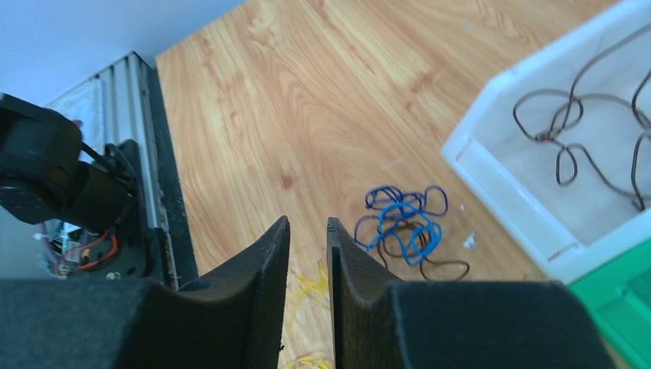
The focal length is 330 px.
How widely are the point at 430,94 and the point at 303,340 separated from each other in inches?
9.87

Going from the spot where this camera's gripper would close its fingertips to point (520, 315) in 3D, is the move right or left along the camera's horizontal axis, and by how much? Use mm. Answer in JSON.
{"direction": "right", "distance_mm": 25}

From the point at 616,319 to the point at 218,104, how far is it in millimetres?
416

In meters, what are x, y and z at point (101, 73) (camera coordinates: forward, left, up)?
(0.556, 0.375, 0.185)

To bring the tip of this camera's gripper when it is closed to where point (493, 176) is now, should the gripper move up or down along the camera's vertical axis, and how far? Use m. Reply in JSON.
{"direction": "up", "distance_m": 0.024}

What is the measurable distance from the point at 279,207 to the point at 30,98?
52.7cm

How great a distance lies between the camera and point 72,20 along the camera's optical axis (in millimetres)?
490

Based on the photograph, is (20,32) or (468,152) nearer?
(468,152)

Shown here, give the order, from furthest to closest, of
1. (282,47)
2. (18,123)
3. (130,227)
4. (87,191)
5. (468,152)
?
(282,47) → (130,227) → (87,191) → (18,123) → (468,152)

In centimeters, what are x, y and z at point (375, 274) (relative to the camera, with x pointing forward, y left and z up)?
(8.3, -1.3, -2.3)

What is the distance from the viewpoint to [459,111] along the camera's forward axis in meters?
0.30

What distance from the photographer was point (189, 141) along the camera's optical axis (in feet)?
1.33

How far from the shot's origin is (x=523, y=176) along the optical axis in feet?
0.84

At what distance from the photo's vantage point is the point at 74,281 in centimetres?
3.4

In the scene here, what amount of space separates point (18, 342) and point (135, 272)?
0.35m

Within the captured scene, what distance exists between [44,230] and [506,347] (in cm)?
52.4

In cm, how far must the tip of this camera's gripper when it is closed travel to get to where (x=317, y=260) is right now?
14.1

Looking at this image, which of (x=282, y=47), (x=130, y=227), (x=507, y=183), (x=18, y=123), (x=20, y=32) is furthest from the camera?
(x=20, y=32)

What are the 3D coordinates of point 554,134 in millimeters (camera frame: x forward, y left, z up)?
(260, -185, 38)

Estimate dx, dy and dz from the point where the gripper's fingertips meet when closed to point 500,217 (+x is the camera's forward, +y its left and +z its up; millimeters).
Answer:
(72, -126, -4)

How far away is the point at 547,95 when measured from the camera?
0.24 meters

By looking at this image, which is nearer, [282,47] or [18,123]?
[18,123]

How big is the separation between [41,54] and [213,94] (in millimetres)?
314

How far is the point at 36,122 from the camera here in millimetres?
283

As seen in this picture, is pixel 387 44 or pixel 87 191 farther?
pixel 387 44

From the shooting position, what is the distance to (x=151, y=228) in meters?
0.36

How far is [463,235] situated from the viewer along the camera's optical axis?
254 mm
